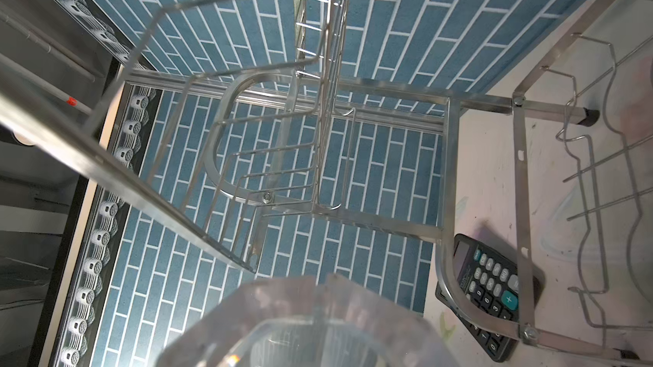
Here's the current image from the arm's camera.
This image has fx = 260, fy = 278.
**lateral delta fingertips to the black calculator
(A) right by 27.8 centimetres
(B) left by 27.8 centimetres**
A

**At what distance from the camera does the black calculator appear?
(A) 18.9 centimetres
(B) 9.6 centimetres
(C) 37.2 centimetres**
C

